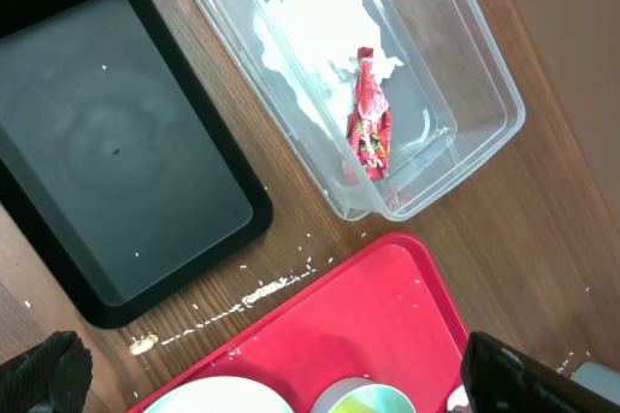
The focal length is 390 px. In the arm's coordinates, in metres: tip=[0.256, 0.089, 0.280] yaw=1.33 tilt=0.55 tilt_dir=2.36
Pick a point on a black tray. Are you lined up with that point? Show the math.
Black tray: at (95, 140)
Where the gripper would land: (182, 250)
Gap right in the image ≈ -0.078 m
Gap up in the image ≈ 0.101 m
Image right, in the arm's axes = (cos(yaw), sin(yaw)) = (cos(1.33), sin(1.33)) = (0.238, 0.971)
Image up, in the arm's axes = (-sin(yaw), cos(yaw)) = (-0.971, 0.238)
Move = gap right · image right + gap up · image up = -0.078 · (0.238, 0.971) + 0.101 · (-0.971, 0.238) = (-0.117, -0.052) m
New position = tip + move = (0.256, 0.089) + (-0.117, -0.052) = (0.139, 0.037) m
Distance to move = √((-0.117)² + (-0.052)²) = 0.128 m
Lined up (within 0.02 m)? 0.128 ≥ 0.02, so no
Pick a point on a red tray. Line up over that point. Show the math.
Red tray: at (370, 325)
Where the gripper would land: (182, 250)
Gap right in the image ≈ 0.204 m
Gap up in the image ≈ -0.089 m
Image right, in the arm's axes = (cos(yaw), sin(yaw)) = (cos(1.33), sin(1.33)) = (0.238, 0.971)
Image up, in the arm's axes = (-sin(yaw), cos(yaw)) = (-0.971, 0.238)
Move = gap right · image right + gap up · image up = 0.204 · (0.238, 0.971) + (-0.089) · (-0.971, 0.238) = (0.135, 0.177) m
New position = tip + move = (0.256, 0.089) + (0.135, 0.177) = (0.391, 0.266) m
Distance to move = √(0.135² + 0.177²) = 0.223 m
Lined up to begin with (within 0.02 m)? 0.223 ≥ 0.02, so no
